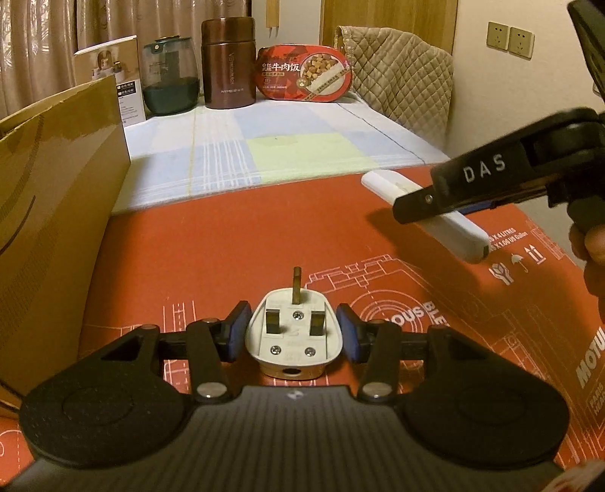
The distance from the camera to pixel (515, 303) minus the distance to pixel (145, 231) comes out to -0.057 metres.
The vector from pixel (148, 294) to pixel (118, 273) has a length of 0.041 metres.
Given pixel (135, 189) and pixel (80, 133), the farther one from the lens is pixel (135, 189).
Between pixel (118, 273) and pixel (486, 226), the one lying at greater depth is pixel (486, 226).
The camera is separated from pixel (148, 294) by 0.179 metres.
